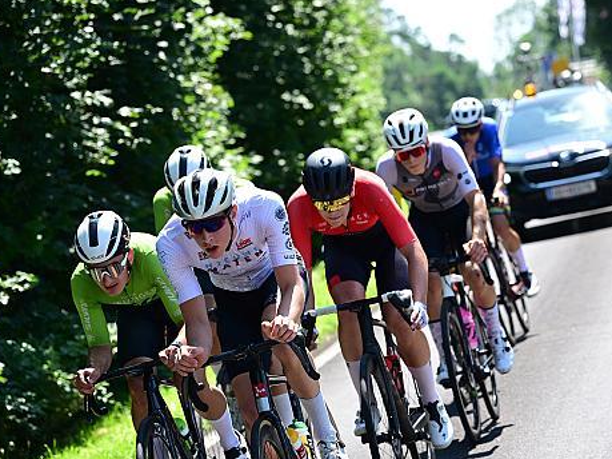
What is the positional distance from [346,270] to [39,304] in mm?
9119

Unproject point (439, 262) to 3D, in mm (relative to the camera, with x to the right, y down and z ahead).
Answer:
(850, 208, 17535)

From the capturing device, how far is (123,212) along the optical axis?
89.8 feet

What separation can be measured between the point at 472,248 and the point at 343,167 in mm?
3150

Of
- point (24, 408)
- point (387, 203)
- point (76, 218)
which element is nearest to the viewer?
point (387, 203)

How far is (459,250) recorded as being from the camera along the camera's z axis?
19068 millimetres

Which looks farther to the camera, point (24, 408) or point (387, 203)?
point (24, 408)

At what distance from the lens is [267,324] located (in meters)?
12.0

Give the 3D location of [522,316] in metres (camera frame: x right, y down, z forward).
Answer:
(1.90, 0.77, 24.21)

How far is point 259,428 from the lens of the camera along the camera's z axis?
39.4ft

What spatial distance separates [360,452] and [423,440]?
2.50 meters

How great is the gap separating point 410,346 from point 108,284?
2.15 meters

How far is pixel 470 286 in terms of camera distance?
19119 mm

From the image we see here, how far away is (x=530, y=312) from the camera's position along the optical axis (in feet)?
85.3

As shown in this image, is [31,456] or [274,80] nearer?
[31,456]

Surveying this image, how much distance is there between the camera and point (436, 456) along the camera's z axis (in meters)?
17.0

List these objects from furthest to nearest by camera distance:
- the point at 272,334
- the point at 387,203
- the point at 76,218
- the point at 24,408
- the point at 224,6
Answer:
the point at 224,6 > the point at 76,218 > the point at 24,408 > the point at 387,203 > the point at 272,334

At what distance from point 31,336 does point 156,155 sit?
5.85 meters

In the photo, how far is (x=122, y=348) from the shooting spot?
50.2 feet

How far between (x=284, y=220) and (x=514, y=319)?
12.1m

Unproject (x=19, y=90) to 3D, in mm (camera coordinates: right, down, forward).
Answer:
(-2519, -1224, 24237)

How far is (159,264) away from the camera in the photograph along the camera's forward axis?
15.0m

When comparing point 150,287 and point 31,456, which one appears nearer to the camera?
point 150,287
